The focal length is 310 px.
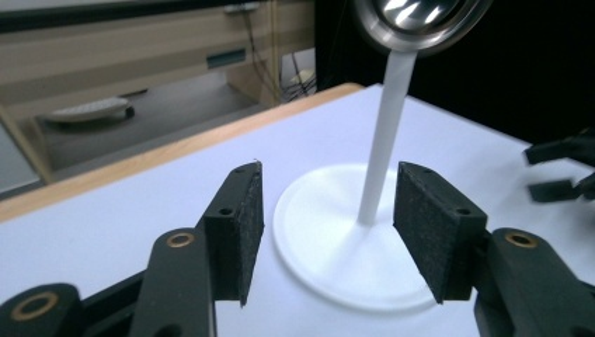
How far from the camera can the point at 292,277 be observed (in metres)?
0.294

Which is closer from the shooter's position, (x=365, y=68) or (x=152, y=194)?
(x=152, y=194)

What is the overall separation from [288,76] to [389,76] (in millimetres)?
1768

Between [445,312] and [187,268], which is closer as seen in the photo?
[187,268]

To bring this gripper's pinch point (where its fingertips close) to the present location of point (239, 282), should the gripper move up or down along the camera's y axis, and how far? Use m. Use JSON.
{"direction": "down", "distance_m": 0.021}

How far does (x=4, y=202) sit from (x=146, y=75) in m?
1.091

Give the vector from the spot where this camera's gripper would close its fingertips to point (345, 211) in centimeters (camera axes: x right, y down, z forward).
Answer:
(4.7, 4.3, 24.6)

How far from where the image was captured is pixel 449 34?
0.645 feet

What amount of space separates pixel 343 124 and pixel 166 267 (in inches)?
19.73

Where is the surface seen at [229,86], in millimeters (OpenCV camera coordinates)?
(-489, -590, 2179)

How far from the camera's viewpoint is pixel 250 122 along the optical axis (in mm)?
552

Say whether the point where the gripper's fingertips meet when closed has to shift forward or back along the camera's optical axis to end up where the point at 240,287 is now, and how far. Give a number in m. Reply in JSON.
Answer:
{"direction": "back", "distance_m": 0.036}

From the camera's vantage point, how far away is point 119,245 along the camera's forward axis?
321mm

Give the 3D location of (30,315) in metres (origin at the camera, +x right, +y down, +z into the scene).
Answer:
(-0.042, 0.023, 0.048)

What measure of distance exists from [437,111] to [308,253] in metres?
0.418

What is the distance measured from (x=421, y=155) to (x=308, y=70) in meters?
1.758

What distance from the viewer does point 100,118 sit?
1.804 m

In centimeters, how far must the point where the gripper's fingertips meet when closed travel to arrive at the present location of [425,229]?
4.0

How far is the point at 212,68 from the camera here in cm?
151.1

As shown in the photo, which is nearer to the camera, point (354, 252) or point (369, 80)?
point (354, 252)

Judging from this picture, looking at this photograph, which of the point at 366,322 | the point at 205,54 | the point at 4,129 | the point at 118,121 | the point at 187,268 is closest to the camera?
the point at 187,268

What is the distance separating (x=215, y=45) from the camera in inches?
57.60

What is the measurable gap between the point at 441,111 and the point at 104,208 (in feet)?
1.876

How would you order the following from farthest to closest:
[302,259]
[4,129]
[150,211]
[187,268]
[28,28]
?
[4,129] > [28,28] > [150,211] > [302,259] > [187,268]

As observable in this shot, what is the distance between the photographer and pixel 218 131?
53.3 centimetres

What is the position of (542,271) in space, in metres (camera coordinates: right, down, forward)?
(0.044, 0.019, 0.055)

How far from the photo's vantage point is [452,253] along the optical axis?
0.073m
